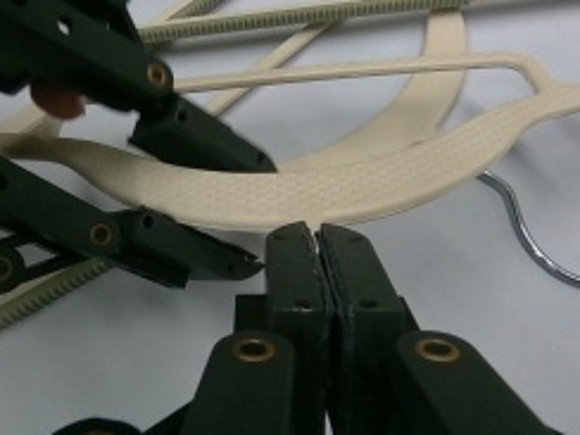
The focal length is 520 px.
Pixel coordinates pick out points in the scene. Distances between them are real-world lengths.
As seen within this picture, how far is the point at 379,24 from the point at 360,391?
173 mm

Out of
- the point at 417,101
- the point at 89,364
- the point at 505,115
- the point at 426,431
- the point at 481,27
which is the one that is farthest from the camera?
the point at 481,27

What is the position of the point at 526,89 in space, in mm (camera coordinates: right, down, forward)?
(84, -45, 188)

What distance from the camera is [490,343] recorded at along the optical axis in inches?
5.60

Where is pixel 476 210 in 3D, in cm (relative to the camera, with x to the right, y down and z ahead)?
(5.8, -0.2, 16.4)

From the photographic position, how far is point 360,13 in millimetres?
212

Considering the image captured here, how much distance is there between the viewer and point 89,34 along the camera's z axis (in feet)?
0.372

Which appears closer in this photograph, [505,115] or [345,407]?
[345,407]

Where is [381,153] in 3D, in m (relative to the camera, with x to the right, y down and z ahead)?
(0.030, -0.021, 0.175)

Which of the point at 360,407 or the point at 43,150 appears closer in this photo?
the point at 360,407

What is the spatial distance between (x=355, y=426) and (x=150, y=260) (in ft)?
0.187

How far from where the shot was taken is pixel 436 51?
7.81 inches

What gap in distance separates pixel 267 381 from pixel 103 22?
103mm

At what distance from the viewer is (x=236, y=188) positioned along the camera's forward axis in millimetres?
110

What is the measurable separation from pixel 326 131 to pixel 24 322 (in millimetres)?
118

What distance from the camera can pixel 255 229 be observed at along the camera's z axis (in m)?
0.108

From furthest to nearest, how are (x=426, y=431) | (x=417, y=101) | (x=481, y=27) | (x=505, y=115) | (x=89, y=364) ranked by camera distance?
(x=481, y=27) > (x=417, y=101) > (x=89, y=364) > (x=505, y=115) > (x=426, y=431)

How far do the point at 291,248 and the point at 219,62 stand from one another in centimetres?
13.7

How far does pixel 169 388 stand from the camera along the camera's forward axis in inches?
5.57

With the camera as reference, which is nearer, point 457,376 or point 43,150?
point 457,376

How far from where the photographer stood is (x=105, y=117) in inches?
7.76

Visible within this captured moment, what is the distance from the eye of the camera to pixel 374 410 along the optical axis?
75 mm

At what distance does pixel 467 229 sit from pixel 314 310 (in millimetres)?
102
